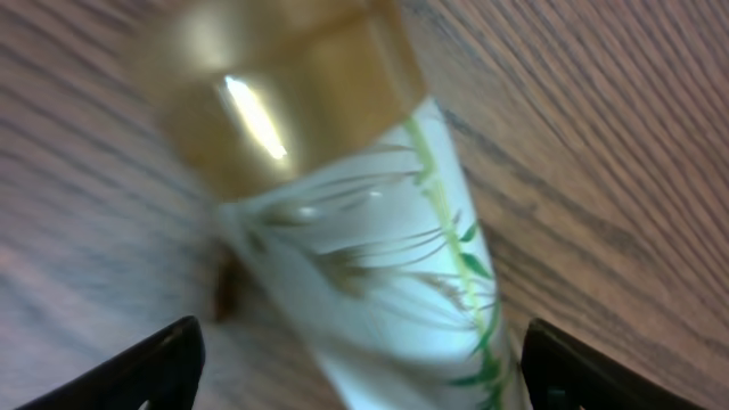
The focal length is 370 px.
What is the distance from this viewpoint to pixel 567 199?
0.124 m

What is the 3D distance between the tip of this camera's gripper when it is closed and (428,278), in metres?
0.025

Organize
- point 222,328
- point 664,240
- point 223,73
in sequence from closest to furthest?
point 223,73 < point 222,328 < point 664,240

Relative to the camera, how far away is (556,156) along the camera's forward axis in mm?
119

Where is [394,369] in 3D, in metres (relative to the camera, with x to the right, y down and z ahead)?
(0.010, 0.048, 0.107)

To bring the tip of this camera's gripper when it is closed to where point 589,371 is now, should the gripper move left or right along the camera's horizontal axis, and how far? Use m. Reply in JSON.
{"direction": "right", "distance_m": 0.042}

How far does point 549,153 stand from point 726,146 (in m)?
0.071

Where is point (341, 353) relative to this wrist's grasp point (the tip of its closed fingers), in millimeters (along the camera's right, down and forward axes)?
(-6, 10, 16)

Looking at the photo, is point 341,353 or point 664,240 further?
point 664,240

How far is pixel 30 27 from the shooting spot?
87mm

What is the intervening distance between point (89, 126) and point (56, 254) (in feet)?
0.117

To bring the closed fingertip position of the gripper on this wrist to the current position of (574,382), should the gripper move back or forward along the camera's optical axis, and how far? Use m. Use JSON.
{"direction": "back", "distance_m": 0.023}

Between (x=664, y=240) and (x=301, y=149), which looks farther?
(x=664, y=240)

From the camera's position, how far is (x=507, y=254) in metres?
0.124

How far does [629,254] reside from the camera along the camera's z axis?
133 mm

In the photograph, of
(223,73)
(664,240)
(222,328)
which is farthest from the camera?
(664,240)

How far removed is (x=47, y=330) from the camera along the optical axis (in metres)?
0.102

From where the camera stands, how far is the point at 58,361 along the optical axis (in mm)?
104

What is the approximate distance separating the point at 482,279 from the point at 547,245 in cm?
3.0

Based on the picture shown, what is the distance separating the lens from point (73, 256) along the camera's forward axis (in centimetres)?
9.9

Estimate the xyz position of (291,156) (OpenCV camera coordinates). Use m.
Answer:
(-0.018, -0.012, 0.094)

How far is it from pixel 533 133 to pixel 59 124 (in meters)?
0.133

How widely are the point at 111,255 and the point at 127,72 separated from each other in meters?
0.049

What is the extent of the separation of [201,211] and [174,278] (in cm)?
2.1

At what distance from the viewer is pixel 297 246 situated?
0.322ft

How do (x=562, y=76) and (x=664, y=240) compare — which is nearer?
(x=562, y=76)

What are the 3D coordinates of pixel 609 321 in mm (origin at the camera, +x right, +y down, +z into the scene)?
(94, 45, 138)
